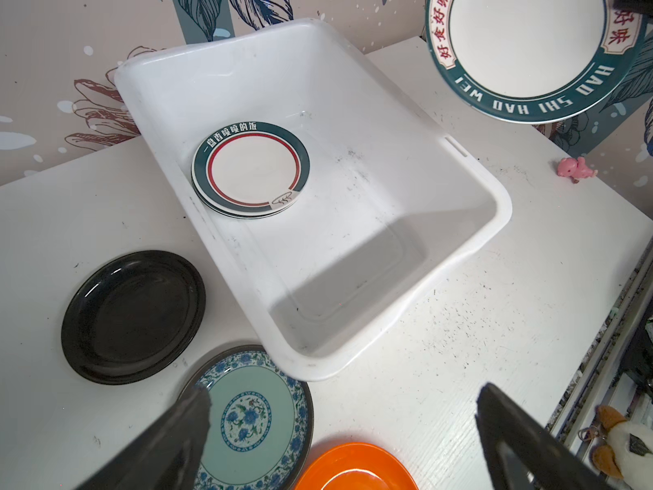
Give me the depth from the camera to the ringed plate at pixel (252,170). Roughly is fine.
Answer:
Approx. 0.45 meters
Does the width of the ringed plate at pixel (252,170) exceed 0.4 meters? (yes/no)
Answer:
No
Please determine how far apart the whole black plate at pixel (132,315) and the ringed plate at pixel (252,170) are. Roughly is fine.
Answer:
Approx. 0.25 meters
